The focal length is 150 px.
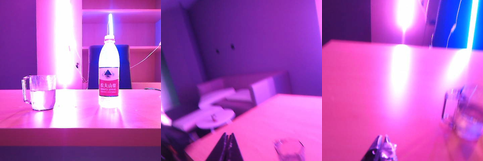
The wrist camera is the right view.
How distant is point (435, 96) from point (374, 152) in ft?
1.367

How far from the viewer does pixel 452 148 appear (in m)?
0.318

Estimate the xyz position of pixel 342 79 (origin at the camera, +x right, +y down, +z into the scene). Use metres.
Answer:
(-0.204, -0.002, 0.515)

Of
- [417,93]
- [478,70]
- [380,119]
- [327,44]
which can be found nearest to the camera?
[380,119]

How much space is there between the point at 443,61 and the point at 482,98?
0.412 m

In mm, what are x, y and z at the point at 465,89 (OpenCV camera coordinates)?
(137, 20, 337)

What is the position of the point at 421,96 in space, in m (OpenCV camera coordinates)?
(0.057, 0.049, 0.472)

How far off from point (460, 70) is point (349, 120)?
0.506m

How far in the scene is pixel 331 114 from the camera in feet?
1.208

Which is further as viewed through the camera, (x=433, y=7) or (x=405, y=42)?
(x=405, y=42)

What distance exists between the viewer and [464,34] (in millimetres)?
1602

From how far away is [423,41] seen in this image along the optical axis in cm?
178.9

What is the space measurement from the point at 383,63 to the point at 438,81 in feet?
0.819

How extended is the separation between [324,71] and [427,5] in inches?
55.35

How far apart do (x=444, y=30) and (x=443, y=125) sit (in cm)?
148.5

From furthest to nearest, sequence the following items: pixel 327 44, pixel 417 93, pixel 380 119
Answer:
pixel 327 44 → pixel 417 93 → pixel 380 119

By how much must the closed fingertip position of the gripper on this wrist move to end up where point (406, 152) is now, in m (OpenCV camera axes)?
(0.020, 0.103, 0.203)

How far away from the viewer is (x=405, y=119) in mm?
379

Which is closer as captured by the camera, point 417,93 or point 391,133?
point 391,133

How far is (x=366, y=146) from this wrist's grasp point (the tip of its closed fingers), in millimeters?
234

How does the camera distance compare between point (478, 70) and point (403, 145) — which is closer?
point (403, 145)

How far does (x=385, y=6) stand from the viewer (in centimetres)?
160.7

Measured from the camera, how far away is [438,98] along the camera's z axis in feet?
1.545

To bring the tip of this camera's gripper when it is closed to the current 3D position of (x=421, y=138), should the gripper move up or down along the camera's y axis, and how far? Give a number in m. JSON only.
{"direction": "down", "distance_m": 0.087}

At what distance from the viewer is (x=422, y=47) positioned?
0.905 m

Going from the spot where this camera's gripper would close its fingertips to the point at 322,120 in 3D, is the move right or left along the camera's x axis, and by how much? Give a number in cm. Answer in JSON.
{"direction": "left", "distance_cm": 17.4}

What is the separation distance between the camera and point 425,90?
50.3cm
